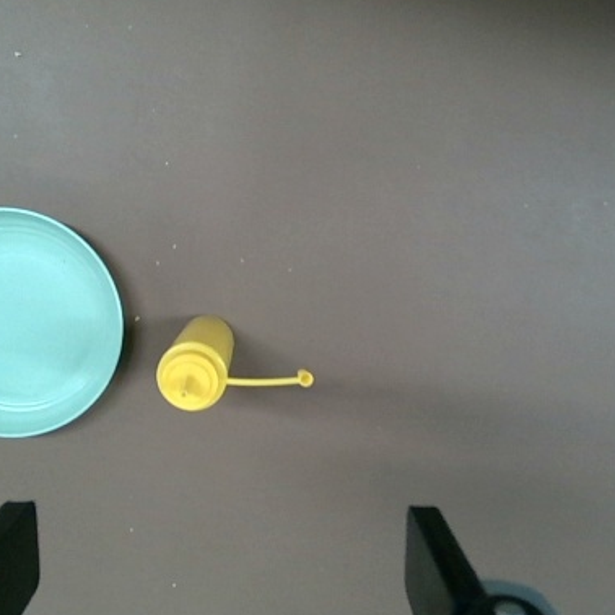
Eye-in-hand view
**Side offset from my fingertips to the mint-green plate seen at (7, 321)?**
Left: 215 millimeters

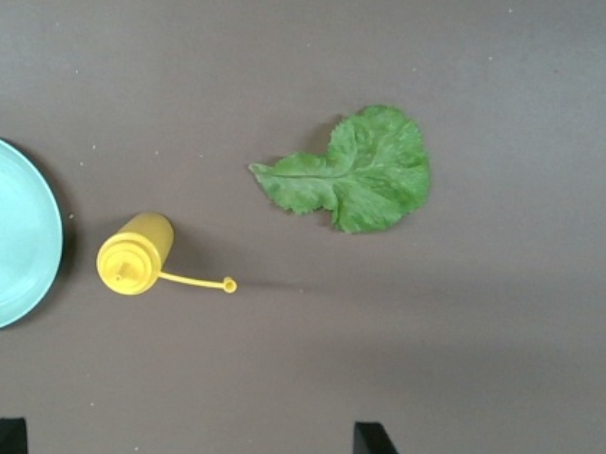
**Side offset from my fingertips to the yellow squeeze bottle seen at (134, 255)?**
Left: 57 millimeters

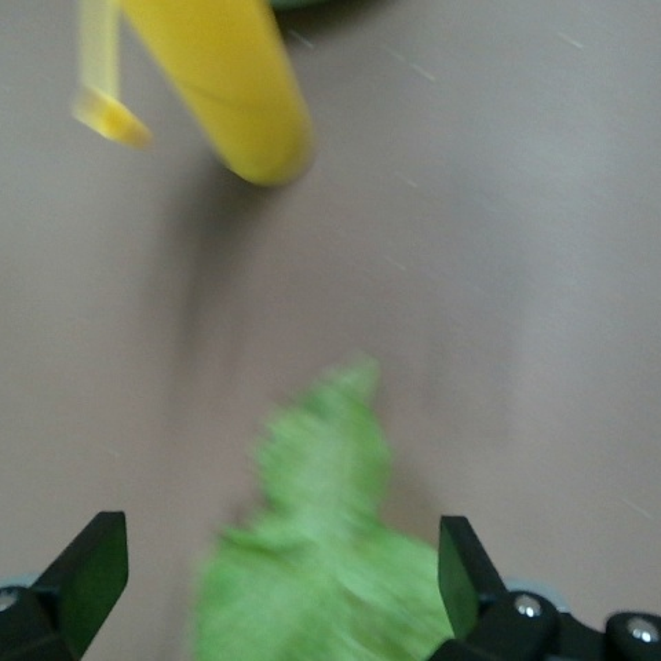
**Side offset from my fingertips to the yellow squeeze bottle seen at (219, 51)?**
Left: 24 millimeters

